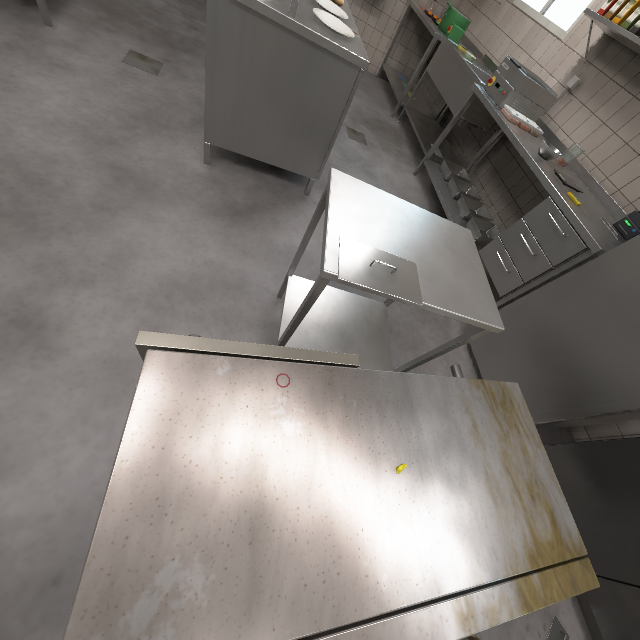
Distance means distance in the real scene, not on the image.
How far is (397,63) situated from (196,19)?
3.038 meters

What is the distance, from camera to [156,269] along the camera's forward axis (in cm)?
134.1

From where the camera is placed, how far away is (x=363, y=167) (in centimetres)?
268.4

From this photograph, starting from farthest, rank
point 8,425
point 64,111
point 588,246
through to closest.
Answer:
point 64,111 > point 588,246 > point 8,425

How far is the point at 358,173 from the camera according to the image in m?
2.588

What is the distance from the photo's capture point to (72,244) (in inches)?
48.90

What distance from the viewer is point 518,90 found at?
82.14 inches

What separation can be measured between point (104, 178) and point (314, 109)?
1276mm

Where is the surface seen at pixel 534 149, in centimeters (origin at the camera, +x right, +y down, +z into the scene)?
(161.0, -128.0, 197.4)

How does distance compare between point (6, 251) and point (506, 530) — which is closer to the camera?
point (506, 530)

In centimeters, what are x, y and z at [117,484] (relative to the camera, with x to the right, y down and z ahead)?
(-37.4, 30.4, 48.6)

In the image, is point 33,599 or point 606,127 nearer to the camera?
point 33,599

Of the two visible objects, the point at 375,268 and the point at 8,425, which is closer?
the point at 375,268

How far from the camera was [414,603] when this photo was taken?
1.888 ft

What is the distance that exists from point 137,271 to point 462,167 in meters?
3.348

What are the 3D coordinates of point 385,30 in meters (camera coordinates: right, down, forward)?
(0.963, -4.255, 3.864)

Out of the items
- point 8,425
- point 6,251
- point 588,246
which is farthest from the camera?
point 588,246

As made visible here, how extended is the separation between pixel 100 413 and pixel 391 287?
1149mm

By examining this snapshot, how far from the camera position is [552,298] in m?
1.491

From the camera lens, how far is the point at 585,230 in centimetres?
148.7

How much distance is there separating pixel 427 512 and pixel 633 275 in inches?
57.36

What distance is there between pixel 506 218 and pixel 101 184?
3.319 m

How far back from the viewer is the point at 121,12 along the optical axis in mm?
2328
